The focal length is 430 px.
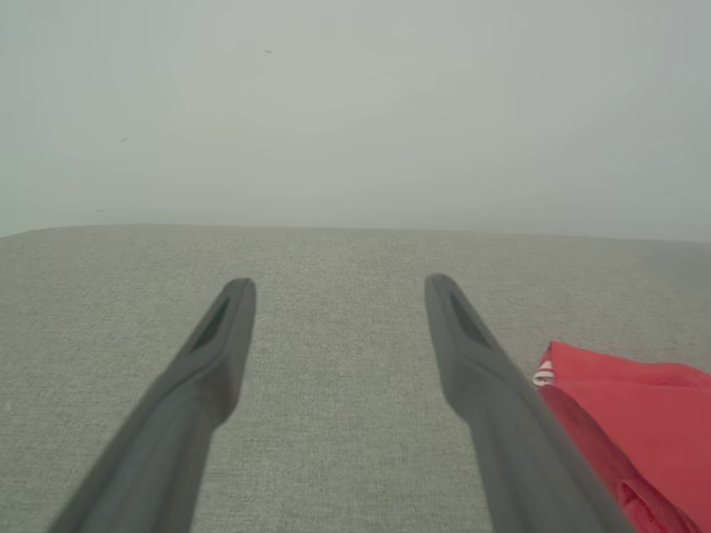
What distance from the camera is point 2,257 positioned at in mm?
408

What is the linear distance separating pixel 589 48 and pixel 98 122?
2.187ft

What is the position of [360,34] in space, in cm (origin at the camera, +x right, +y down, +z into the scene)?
(0.7, -29.2, 53.1)

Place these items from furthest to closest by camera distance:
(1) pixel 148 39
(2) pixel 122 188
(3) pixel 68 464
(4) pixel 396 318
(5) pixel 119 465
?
(2) pixel 122 188, (1) pixel 148 39, (4) pixel 396 318, (3) pixel 68 464, (5) pixel 119 465

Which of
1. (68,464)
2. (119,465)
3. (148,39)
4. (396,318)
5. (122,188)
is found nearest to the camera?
(119,465)

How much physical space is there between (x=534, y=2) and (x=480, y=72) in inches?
3.93

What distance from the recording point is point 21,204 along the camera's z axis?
658mm

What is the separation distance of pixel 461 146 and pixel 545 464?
0.588 metres

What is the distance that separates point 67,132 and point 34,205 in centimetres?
14.3

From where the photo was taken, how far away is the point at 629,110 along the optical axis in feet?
1.887

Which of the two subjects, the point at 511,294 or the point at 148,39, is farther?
the point at 148,39

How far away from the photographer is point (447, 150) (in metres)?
0.603

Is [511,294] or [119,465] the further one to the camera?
[511,294]

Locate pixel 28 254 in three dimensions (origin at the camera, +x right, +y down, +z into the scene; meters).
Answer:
(-0.314, -0.012, 0.410)

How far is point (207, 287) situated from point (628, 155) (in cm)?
60.3

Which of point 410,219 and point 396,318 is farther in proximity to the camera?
point 410,219

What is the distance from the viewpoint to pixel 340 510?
0.667 feet

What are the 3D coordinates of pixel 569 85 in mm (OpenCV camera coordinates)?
(286, -243, 560)

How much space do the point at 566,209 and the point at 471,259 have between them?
33.2 cm

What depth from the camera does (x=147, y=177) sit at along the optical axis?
0.631m

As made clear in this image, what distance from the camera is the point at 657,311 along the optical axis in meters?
0.341

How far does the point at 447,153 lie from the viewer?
606 millimetres

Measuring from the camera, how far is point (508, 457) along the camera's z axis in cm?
6.4
